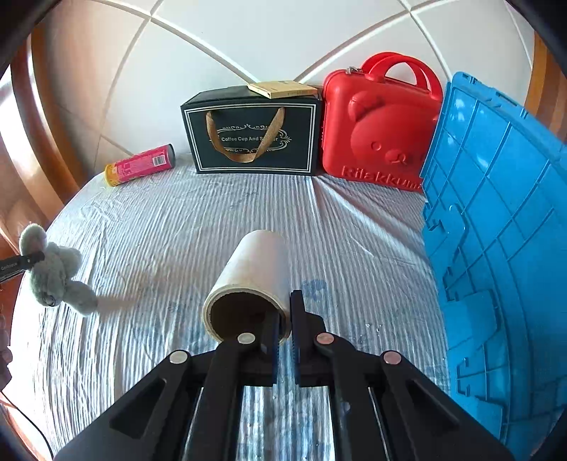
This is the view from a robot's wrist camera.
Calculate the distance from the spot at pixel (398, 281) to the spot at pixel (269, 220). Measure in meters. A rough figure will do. It's about 0.25m.
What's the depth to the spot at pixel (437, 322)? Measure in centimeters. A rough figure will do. The depth is 27cm.
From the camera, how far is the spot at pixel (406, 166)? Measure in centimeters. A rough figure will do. I'd say 37cm.
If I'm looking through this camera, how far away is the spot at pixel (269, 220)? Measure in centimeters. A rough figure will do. About 40cm.
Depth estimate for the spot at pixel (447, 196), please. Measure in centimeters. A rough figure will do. The camera is 23cm from the spot at pixel (447, 196).
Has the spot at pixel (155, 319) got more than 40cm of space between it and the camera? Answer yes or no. No
